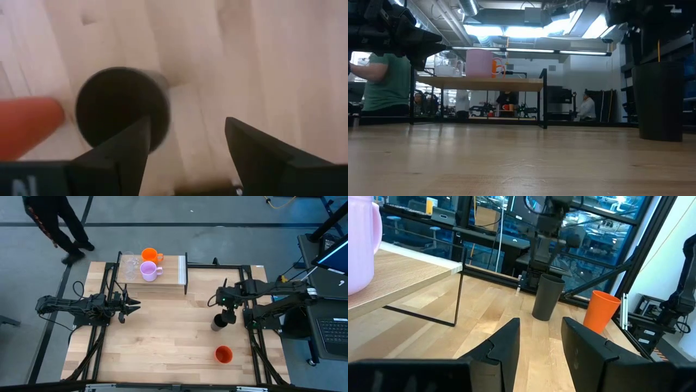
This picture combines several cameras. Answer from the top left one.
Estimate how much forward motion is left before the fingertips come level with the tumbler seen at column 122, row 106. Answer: About 30 mm
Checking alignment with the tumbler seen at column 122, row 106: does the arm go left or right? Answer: Left
